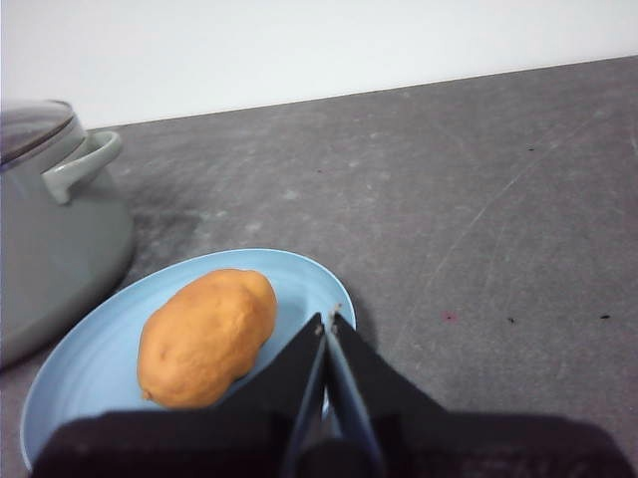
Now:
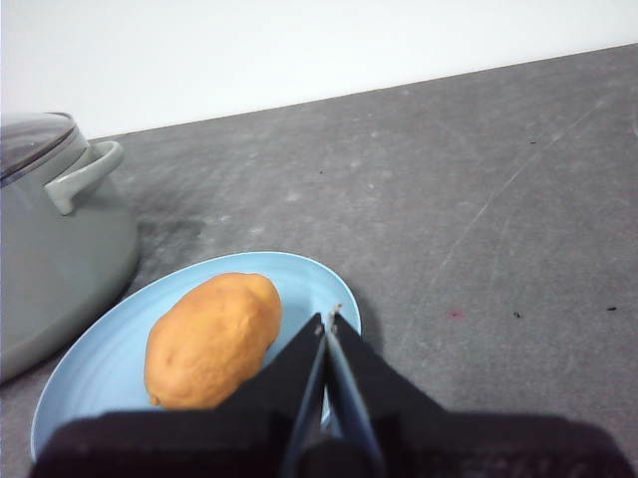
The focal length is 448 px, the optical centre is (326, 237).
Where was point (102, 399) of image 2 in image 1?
[94, 392]
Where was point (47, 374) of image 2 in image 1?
[37, 366]
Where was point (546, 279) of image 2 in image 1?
[541, 285]
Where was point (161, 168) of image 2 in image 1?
[159, 162]
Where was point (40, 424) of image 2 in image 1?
[31, 416]
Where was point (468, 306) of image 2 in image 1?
[462, 309]
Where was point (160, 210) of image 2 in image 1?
[157, 204]
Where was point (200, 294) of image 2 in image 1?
[196, 289]
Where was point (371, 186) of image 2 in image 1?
[369, 187]
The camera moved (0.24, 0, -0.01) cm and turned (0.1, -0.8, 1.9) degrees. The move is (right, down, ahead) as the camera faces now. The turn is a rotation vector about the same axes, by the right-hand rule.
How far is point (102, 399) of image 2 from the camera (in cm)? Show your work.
In image 1: (94, 392)
Lens distortion: small
Without the rotation = (94, 392) rotated by (-0.1, 0.8, -1.9) degrees = (107, 399)
Parallax in x = 107 - 102 = 5 px, too small to triangulate
Estimated depth ≈ 28.8 cm
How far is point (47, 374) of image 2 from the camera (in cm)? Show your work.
In image 1: (37, 366)
Lens distortion: small
Without the rotation = (37, 366) rotated by (-0.1, 0.8, -1.9) degrees = (50, 375)
Parallax in x = 50 - 47 = 3 px, too small to triangulate
Estimated depth ≈ 32.6 cm
